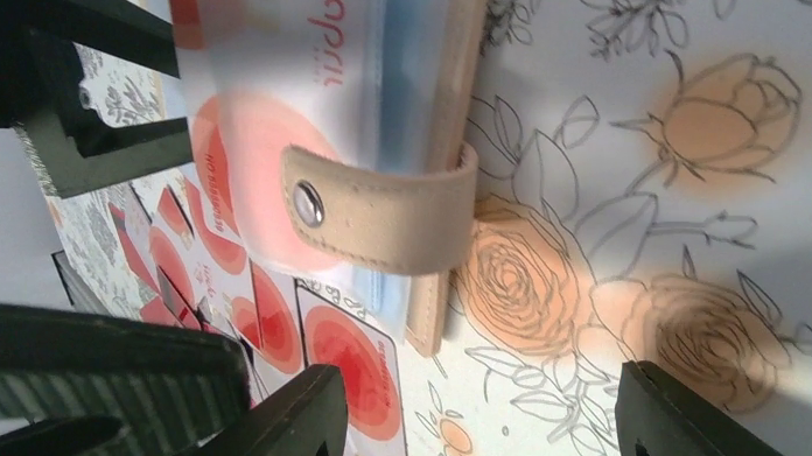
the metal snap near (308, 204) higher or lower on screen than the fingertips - higher
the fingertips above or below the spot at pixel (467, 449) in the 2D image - above
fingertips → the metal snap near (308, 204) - 2.0 inches
